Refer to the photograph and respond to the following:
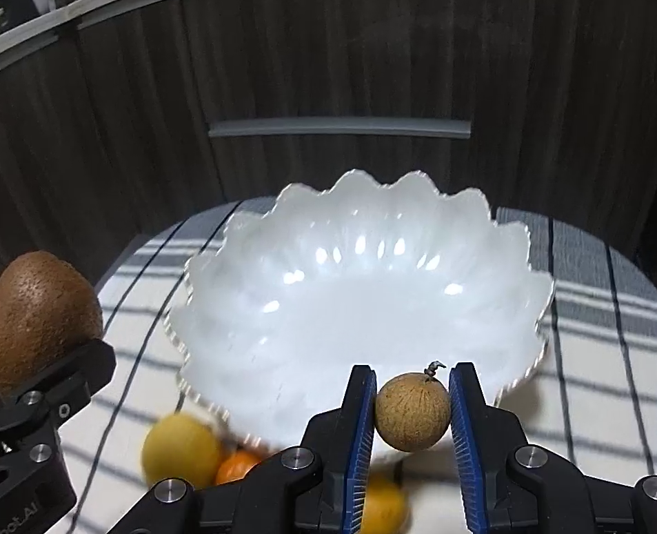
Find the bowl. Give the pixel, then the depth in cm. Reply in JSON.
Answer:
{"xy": [364, 301], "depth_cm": 37.2}

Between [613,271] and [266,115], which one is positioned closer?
[613,271]

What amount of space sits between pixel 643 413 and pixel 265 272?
0.34 metres

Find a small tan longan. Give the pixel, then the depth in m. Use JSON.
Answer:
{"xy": [412, 412], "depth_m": 0.102}

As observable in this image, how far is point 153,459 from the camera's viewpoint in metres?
0.24

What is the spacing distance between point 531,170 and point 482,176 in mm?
103

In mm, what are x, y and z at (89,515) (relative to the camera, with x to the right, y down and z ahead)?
(-196, 186, 249)

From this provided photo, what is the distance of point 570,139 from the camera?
2.298 feet

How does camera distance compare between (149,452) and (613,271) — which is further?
(613,271)

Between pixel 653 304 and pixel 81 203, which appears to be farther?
pixel 81 203

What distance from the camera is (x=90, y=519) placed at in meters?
0.25

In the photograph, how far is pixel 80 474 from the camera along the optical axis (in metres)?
0.28

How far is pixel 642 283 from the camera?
33.4cm

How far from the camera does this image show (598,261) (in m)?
0.37

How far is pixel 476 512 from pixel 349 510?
22mm

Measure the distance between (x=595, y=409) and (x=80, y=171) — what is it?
120.1 centimetres

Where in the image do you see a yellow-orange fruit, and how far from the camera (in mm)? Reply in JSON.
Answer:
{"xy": [385, 508], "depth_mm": 213}

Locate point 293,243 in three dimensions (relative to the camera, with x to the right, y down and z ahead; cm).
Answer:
(-3.4, -2.2, 40.6)

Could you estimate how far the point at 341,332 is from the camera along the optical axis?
35.1 cm

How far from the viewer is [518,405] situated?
276mm
